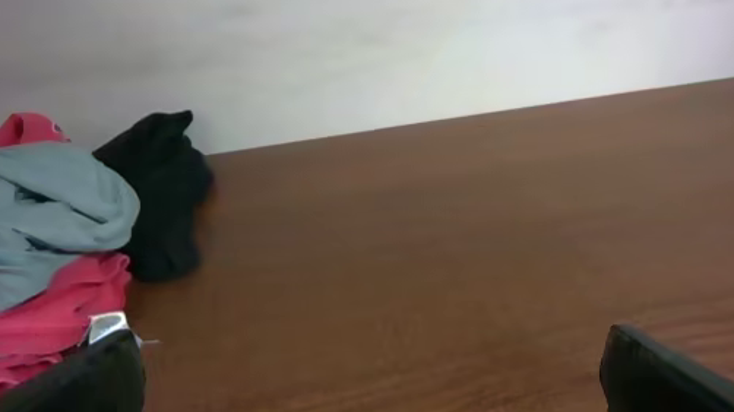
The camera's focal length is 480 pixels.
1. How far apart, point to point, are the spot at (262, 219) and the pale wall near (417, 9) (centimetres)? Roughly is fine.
31 cm
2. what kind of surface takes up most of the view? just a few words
a brown, wood-look surface
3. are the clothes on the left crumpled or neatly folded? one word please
crumpled
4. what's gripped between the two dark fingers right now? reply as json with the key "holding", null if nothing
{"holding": null}
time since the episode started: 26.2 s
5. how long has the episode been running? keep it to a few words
26.2 s
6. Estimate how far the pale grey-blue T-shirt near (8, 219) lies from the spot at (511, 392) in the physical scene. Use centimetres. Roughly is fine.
35 cm
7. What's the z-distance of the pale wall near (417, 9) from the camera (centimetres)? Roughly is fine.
56 cm
